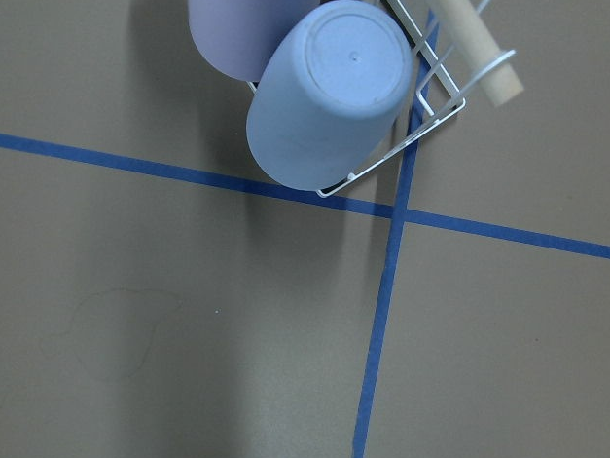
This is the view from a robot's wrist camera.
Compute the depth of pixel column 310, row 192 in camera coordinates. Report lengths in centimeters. 35.4 centimeters
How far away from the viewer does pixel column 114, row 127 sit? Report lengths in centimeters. 34.1 centimeters
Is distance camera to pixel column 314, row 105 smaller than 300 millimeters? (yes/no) yes
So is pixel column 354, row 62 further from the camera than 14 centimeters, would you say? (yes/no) yes
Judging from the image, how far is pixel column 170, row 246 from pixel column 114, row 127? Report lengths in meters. 0.099 meters
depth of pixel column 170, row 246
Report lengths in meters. 0.343 meters
